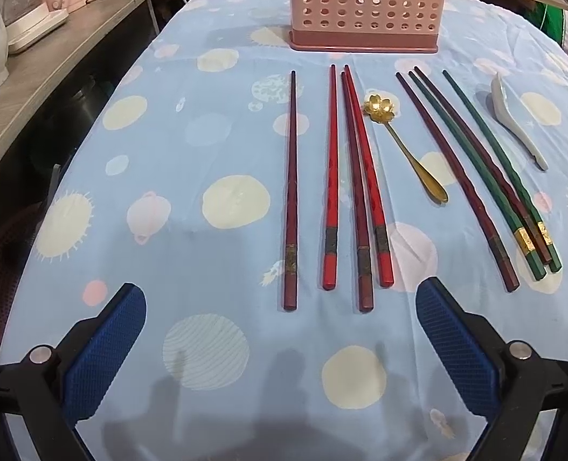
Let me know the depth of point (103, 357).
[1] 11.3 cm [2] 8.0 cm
2
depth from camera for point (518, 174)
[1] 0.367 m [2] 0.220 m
2
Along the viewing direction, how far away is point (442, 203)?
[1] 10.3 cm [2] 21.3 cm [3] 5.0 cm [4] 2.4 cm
2
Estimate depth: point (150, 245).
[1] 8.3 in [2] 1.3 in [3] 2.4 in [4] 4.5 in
1
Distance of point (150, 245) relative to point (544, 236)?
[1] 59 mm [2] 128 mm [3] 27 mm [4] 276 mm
4
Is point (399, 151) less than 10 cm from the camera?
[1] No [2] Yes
1
